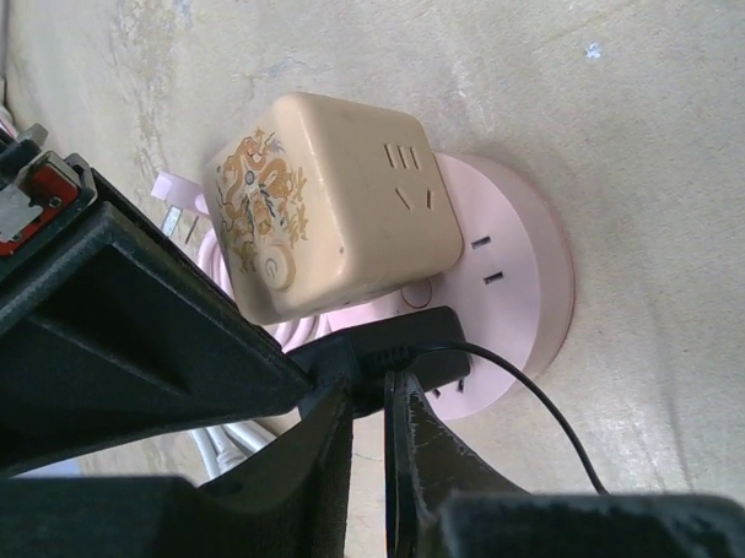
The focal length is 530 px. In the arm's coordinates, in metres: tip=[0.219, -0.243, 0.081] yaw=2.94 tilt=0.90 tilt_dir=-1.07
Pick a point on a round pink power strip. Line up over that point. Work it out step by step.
Round pink power strip: at (506, 287)
Where the gripper would land: (435, 362)
Gap right in the image ~ 0.014 m
Gap up in the image ~ 0.023 m
Image right, in the arm's axes = (cos(yaw), sin(yaw)) = (cos(2.94), sin(2.94)) = (-0.980, 0.200)
Image up, in the arm's axes = (-sin(yaw), cos(yaw)) = (-0.200, -0.980)
Move = gap right * image right + gap up * image up = 0.014 * (-0.980, 0.200) + 0.023 * (-0.200, -0.980) = (-0.018, -0.020) m
Target = tip + move = (0.219, -0.243) + (-0.018, -0.020) = (0.201, -0.263) m
Distance to move = sqrt((-0.018)**2 + (-0.020)**2) = 0.027 m
Already lined up (within 0.02 m)? 0.027 >= 0.02, so no
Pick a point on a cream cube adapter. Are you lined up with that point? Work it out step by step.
Cream cube adapter: at (329, 202)
Where the gripper would land: (435, 362)
Gap right in the image ~ -0.009 m
Gap up in the image ~ 0.050 m
Image right, in the arm's axes = (cos(yaw), sin(yaw)) = (cos(2.94), sin(2.94)) = (-0.980, 0.200)
Image up, in the arm's axes = (-sin(yaw), cos(yaw)) = (-0.200, -0.980)
Move = gap right * image right + gap up * image up = -0.009 * (-0.980, 0.200) + 0.050 * (-0.200, -0.980) = (-0.001, -0.051) m
Target = tip + move = (0.219, -0.243) + (-0.001, -0.051) = (0.218, -0.294) m
Distance to move = sqrt((-0.001)**2 + (-0.051)**2) = 0.051 m
Lined up (within 0.02 m)? 0.051 >= 0.02, so no
